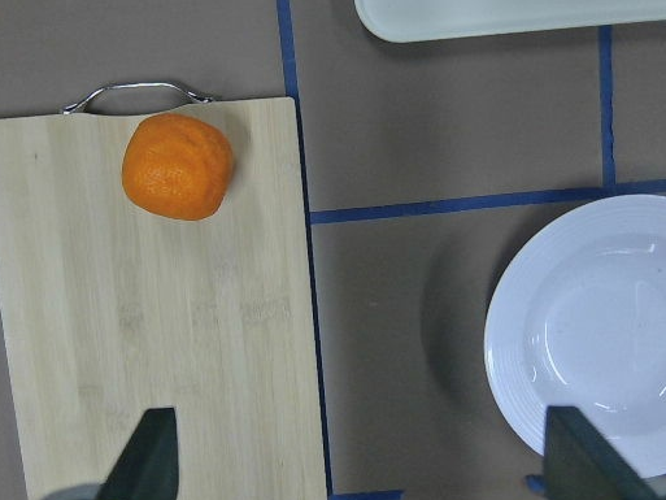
### If the left half of the photo were blacked out, could you still see the orange at x=177, y=172?
A. no
B. yes
A

### Suppose the orange at x=177, y=172 and a cup placed at the exact middle of the image trade positions. Which way does the cup travel, left or right?
A. right
B. left
B

### To tow the white round plate at x=604, y=318 toward the nearer side edge of the picture, do you pull it left?
A. yes
B. no
B

### From which side should air be blown at the white round plate at x=604, y=318 to move it toward the photo's middle, left or right?
A. left
B. right
B

